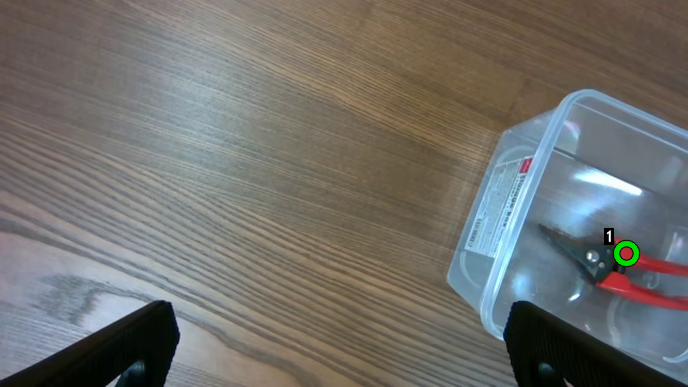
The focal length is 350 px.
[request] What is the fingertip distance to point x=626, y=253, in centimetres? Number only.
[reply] 35.1
